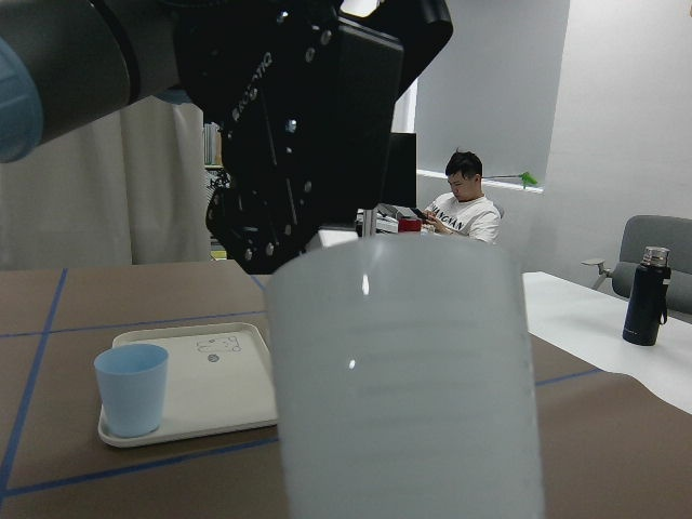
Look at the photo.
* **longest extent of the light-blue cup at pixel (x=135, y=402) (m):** 0.105
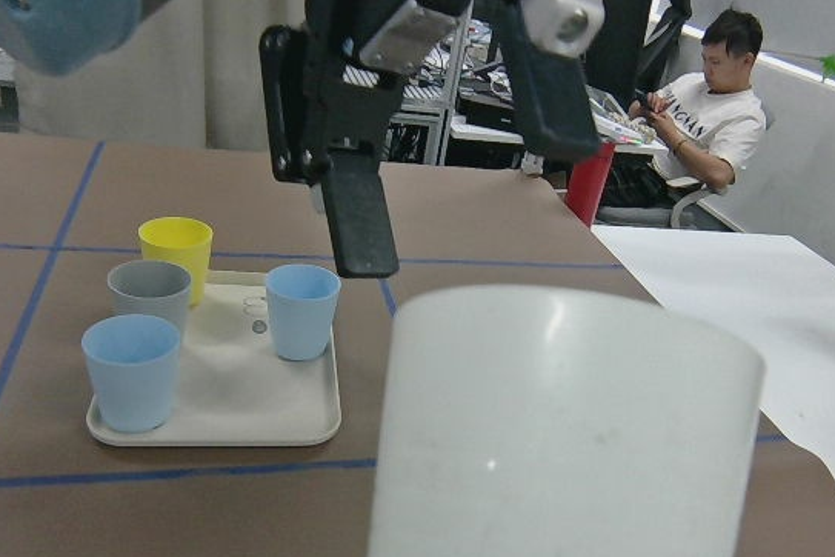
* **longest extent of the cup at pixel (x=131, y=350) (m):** 0.103
